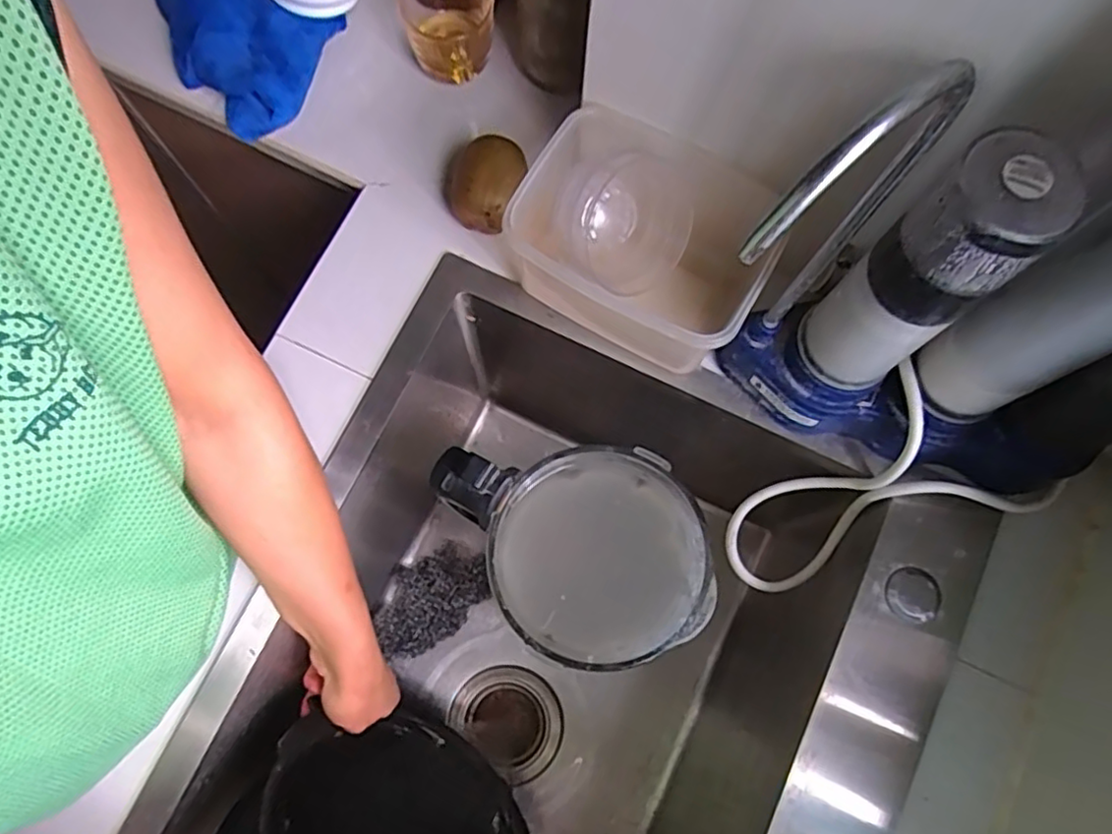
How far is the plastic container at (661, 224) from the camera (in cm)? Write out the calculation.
Opposite edges: (527, 170), (757, 298)
Actual size ≈ 18.4 cm
Apparent size = √((757 - 527)² + (298 - 170)²) = 263 px
Focal length ≈ 650 px
Distance from the camera = focal length × actual size / apparent size = 650 × 18.4 / 263 = 45.5 cm
